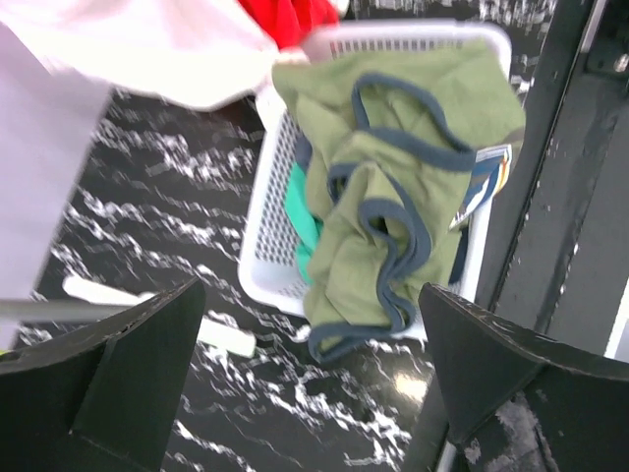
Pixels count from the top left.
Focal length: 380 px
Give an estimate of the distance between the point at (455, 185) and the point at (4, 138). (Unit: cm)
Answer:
approx 67.0 centimeters
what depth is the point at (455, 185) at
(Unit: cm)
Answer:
About 32.8 centimeters from the camera.
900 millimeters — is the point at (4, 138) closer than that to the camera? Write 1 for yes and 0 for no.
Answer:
1
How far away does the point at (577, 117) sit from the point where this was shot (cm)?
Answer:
Somewhere near 46.4 centimeters.
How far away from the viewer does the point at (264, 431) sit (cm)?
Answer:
53.0 centimeters from the camera.
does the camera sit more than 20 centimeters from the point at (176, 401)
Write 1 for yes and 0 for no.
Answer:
0
